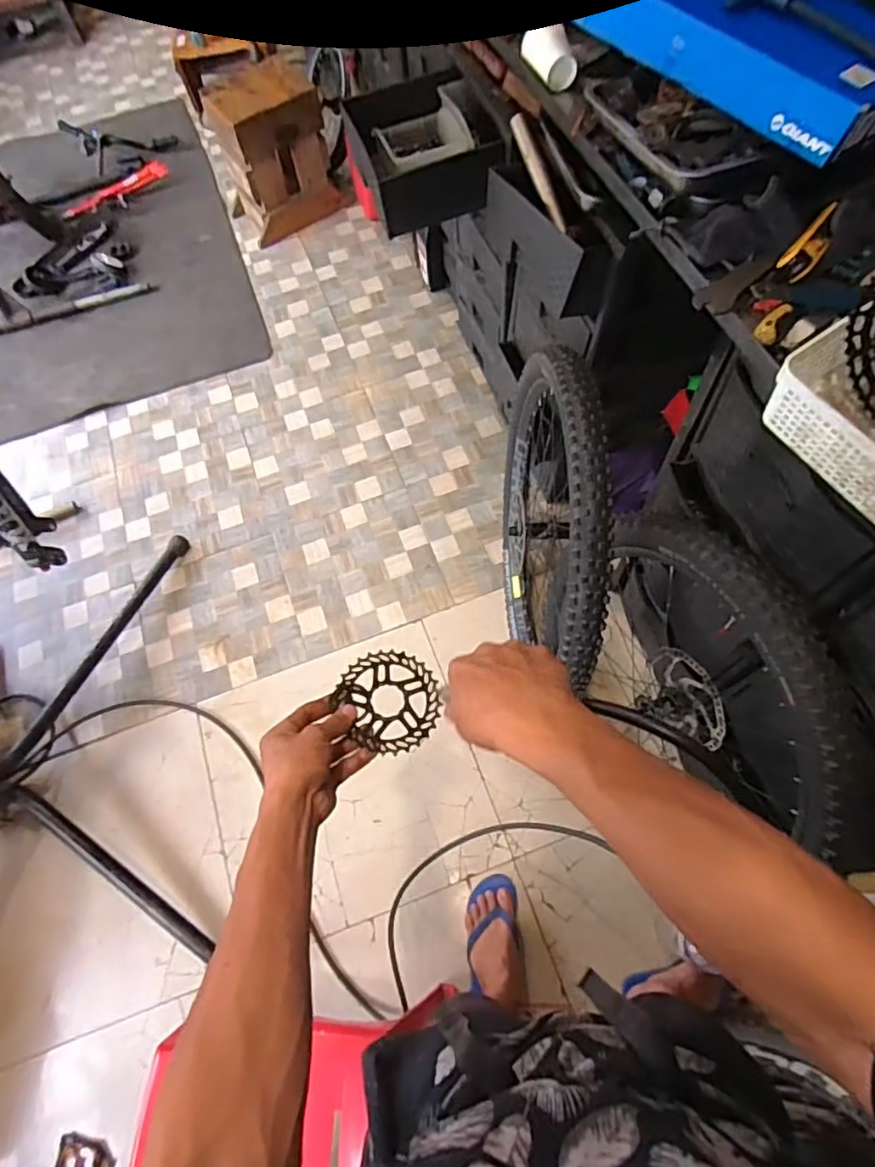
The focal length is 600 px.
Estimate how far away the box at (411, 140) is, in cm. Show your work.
Edge pixels: (404, 82), (452, 219)
True span ≈ 31.1 cm
Span in pixels = √((452 - 404)² + (219 - 82)²) = 145 px
Depth = focal length × true span / span in pixels = 600 × 31.1 / 145 = 128.7 cm
